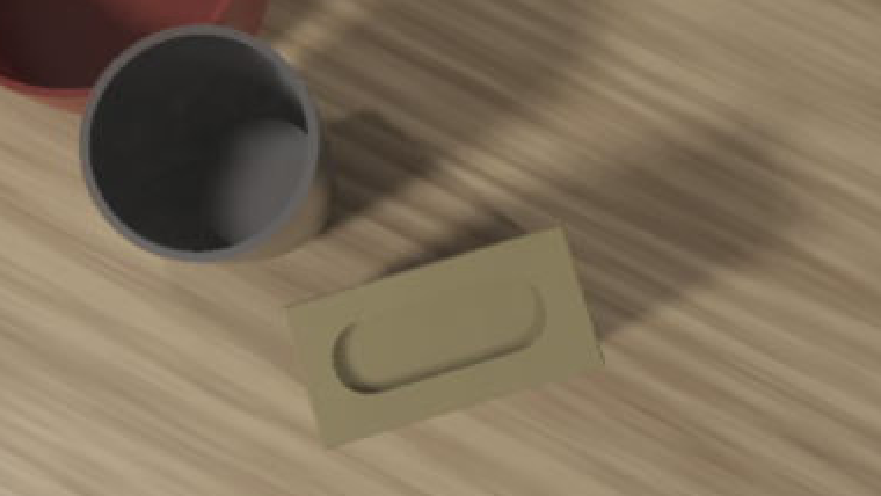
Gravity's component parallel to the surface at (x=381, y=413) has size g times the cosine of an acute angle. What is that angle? 90°
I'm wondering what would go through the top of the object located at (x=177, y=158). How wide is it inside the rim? 4.7 cm
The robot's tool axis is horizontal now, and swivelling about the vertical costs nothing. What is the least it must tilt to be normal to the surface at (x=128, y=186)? 2°
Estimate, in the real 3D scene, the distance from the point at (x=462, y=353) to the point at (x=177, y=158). 10.2 cm
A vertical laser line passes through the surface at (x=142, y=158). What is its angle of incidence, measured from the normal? 87°
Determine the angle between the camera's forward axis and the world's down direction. 4°
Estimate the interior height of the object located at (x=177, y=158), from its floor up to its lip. 7.5 cm
